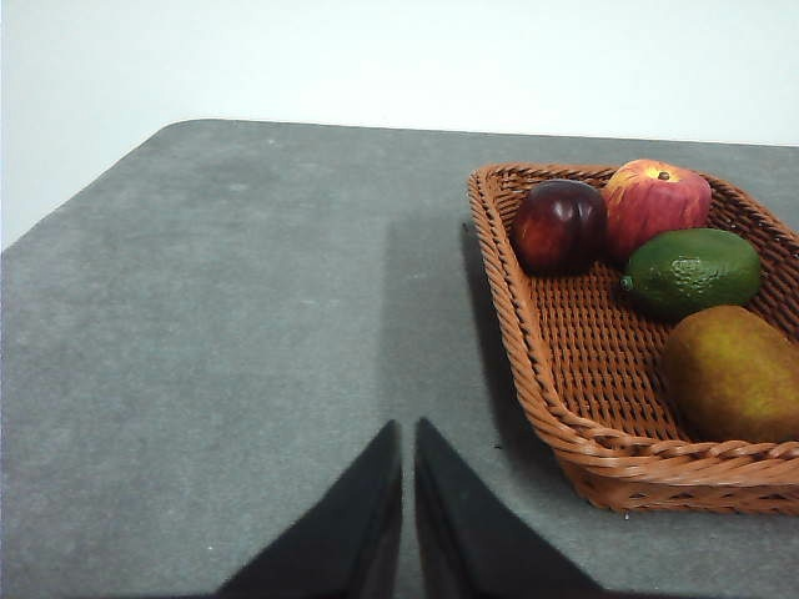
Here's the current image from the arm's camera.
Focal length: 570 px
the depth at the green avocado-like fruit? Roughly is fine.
~325 millimeters
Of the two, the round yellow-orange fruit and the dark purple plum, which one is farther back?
The dark purple plum
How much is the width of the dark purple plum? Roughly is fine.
~61 millimeters
